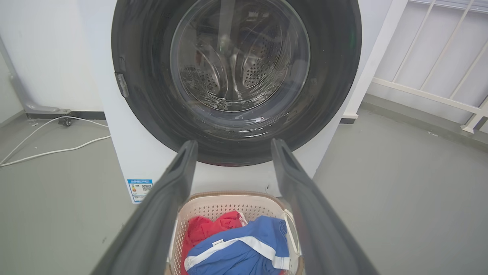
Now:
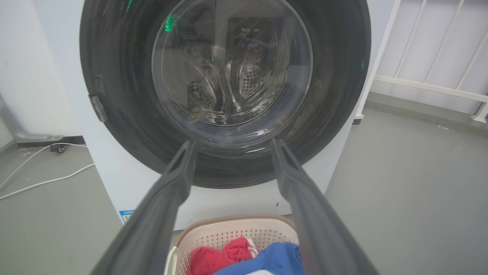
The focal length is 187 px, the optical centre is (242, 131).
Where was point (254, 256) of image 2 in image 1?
[244, 225]
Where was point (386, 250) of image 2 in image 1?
[361, 235]
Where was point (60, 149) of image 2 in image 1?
[67, 122]
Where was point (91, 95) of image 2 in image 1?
[117, 73]
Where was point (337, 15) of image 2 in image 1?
[333, 23]
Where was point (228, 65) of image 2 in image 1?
[234, 56]
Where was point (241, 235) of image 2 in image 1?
[234, 209]
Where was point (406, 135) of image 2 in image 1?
[396, 138]
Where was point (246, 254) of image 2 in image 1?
[237, 224]
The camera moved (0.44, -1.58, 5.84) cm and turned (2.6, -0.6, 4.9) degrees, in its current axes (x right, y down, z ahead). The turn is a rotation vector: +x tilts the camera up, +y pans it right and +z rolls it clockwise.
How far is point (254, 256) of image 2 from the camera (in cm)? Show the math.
Match in image 1: (244, 225)
Lens distortion: small
Without the rotation = (244, 225) rotated by (-2.6, 0.6, -4.9) degrees = (255, 235)
Shift in y = 235 - 256 = -21 px
Pixels from centre = 235 - 131 = 104 px
Depth = (focal length * move down - pixels from centre * move ahead) / shift = (187 * (-1.58) - 104 * 5.84) / (-21) = (-295.46 - 607.36) / (-21) = -902.82 / (-21) = 43.0 cm
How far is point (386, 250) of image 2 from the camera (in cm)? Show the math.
Match in image 1: (361, 235)
Lens distortion: too large to triangulate
Depth by eye: about 55.4 cm
